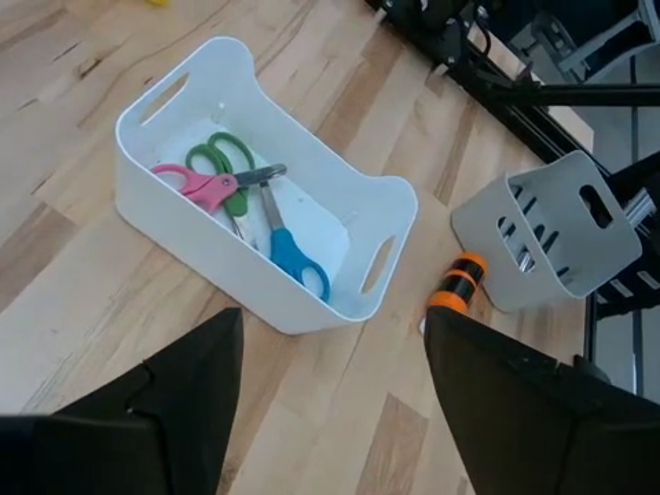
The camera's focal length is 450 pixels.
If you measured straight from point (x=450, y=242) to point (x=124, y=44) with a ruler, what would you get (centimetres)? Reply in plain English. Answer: The vector from point (x=450, y=242) to point (x=124, y=44) has a length of 36 centimetres.
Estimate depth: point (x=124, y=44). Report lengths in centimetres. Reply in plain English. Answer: The camera is separated from point (x=124, y=44) by 36 centimetres.
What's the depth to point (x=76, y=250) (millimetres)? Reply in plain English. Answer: Along the camera's viewing axis, point (x=76, y=250) is 283 millimetres out.
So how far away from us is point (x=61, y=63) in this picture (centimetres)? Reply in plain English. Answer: Looking through the camera, point (x=61, y=63) is about 33 centimetres away.
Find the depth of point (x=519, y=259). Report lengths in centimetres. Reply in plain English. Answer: Point (x=519, y=259) lies at roughly 45 centimetres from the camera.
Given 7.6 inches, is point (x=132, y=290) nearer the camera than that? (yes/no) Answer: no
